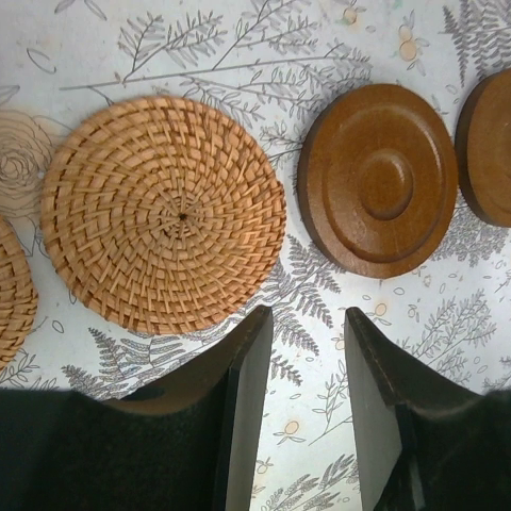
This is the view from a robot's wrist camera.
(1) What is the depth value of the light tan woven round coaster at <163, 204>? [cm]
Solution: 18.3 cm
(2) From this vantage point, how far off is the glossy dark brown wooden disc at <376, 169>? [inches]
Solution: 9.3 in
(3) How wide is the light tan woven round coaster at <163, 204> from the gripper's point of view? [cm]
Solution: 10.4 cm
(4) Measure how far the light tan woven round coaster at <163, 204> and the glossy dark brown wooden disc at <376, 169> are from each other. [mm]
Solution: 118 mm
